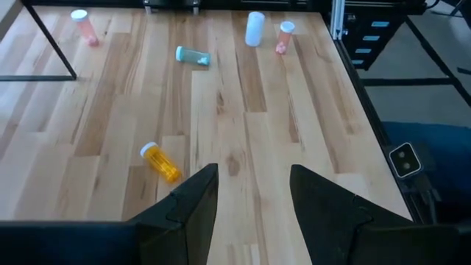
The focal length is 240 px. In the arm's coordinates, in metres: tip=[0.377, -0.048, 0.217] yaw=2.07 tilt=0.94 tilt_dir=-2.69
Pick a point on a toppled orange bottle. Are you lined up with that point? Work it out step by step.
Toppled orange bottle: pixel (160, 162)
Spot straight below the gripper: (233, 249)
Error right in the image ~ -0.105 m
Error up in the image ~ 0.108 m
Image right, in the arm's axes = (cos(yaw), sin(yaw)) = (cos(2.07), sin(2.07)) = (-0.479, 0.878)
Image up, in the arm's axes = (-sin(yaw), cos(yaw)) = (-0.878, -0.479)
Move = error right * image right + error up * image up = -0.105 * (-0.479, 0.878) + 0.108 * (-0.878, -0.479) = (-0.045, -0.144) m
Target = tip + move = (0.377, -0.048) + (-0.045, -0.144) = (0.332, -0.192) m
Length of the move = sqrt((-0.045)**2 + (-0.144)**2) = 0.151 m
Lined up (within 0.02 m)? 0.151 >= 0.02, so no
